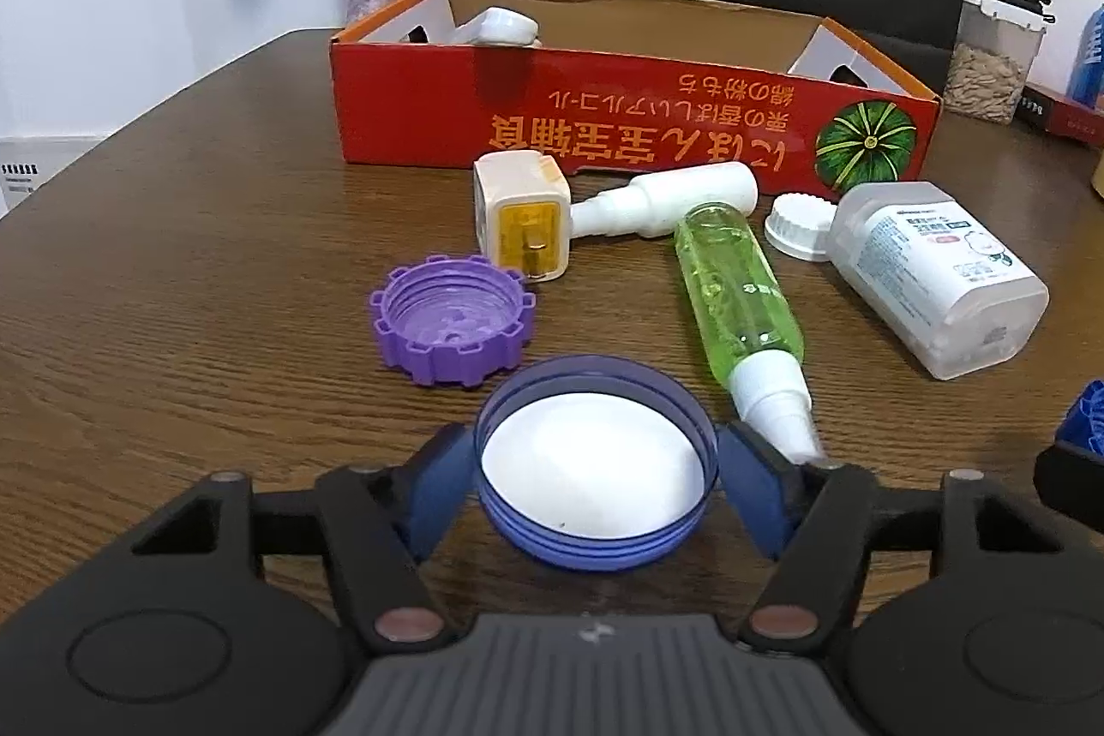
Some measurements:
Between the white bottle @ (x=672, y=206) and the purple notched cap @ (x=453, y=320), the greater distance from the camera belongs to the white bottle.
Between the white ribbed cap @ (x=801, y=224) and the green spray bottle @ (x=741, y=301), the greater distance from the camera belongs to the white ribbed cap.
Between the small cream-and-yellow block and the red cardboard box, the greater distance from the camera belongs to the red cardboard box.
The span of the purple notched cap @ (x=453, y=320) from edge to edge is 5.2cm.
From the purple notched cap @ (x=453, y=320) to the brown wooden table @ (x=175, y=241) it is 16.7cm.
